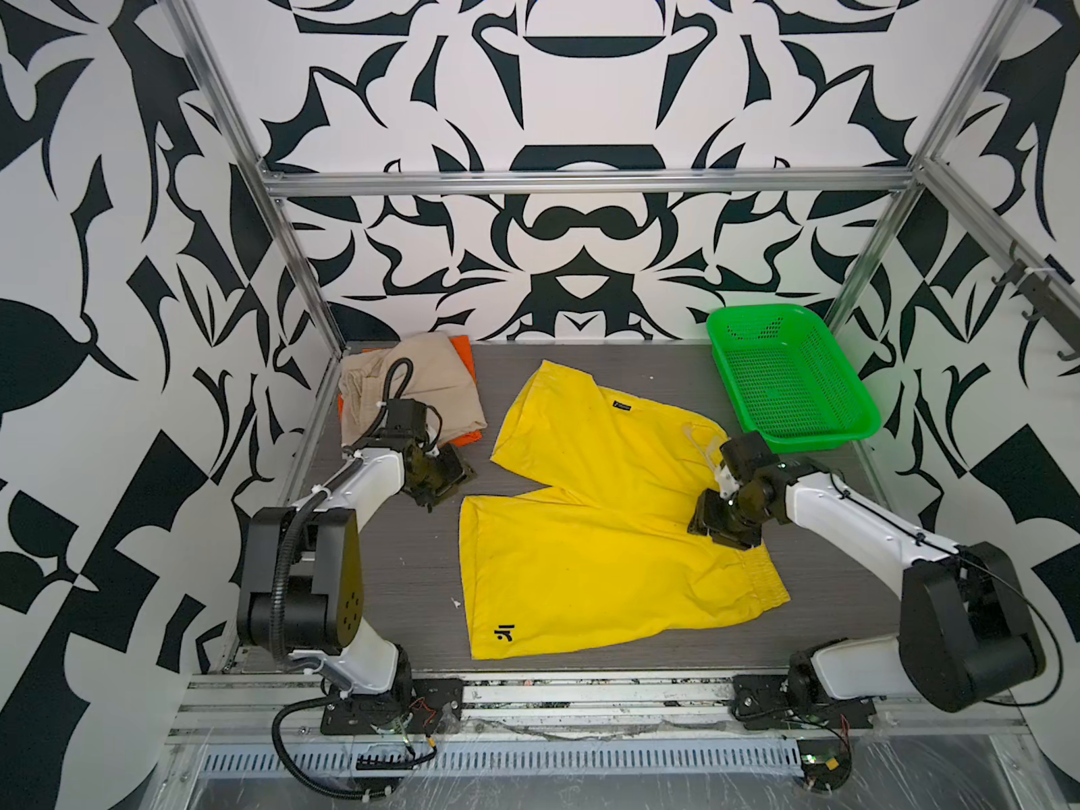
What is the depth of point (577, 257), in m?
1.109
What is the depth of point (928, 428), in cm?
93.4
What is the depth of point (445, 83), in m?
0.844
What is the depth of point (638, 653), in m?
0.807
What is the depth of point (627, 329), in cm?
125.0
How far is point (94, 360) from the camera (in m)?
0.624
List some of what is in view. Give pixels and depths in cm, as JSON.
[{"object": "orange shorts", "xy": [370, 351], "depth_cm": 115.6}, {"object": "aluminium frame crossbar", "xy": [605, 183], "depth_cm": 95.6}, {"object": "green plastic basket", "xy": [792, 385], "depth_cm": 116.1}, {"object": "white cable duct", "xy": [713, 754], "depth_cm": 71.8}]
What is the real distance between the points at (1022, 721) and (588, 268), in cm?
105.1
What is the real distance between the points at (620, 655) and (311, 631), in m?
0.512
